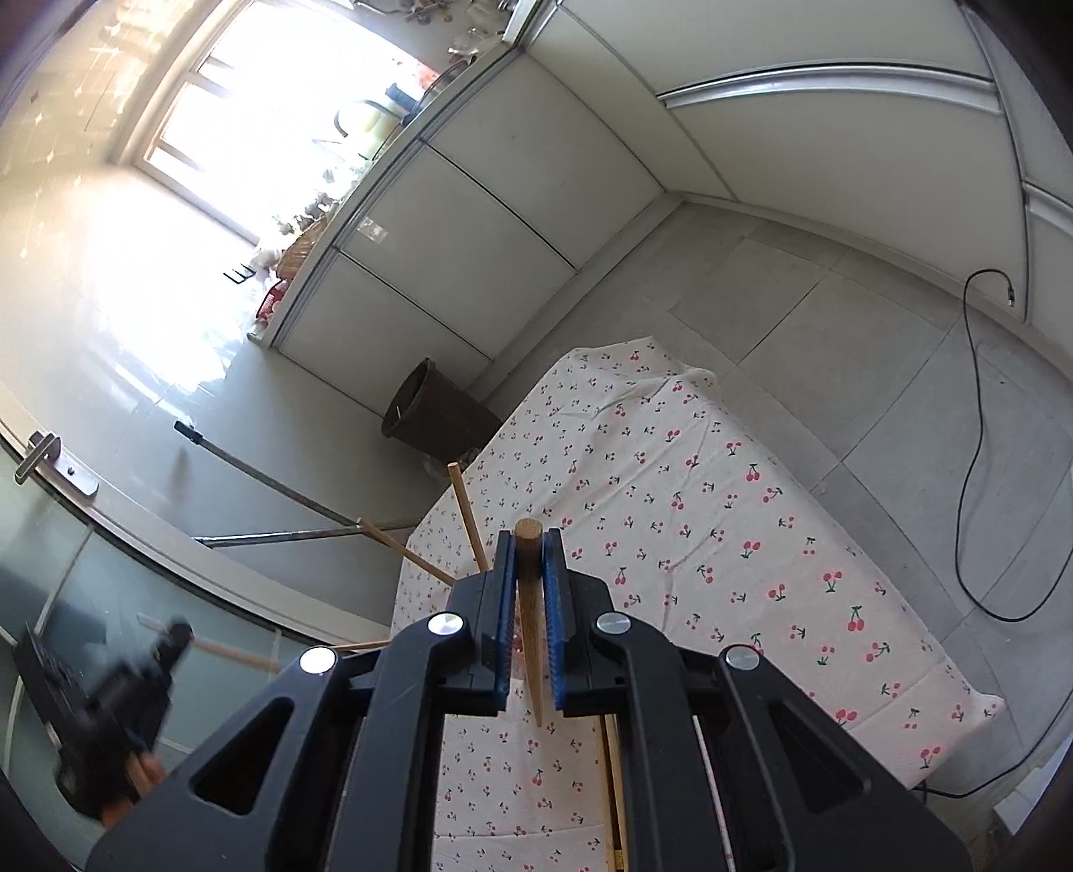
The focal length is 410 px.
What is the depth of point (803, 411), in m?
0.557
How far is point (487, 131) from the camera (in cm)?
91.4
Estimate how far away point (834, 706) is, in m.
0.169
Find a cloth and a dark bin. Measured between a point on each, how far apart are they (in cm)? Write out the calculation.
Cloth: pixel (624, 452), depth: about 44.8 cm
Dark bin: pixel (434, 416), depth: about 111.5 cm
Offset in the image plane: about 37.5 cm
Depth offset = 111.5 - 44.8 = 66.7 cm
Total distance = sqrt(offset in the image plane^2 + depth offset^2) = sqrt(37.5^2 + 66.7^2) = 76.5 cm
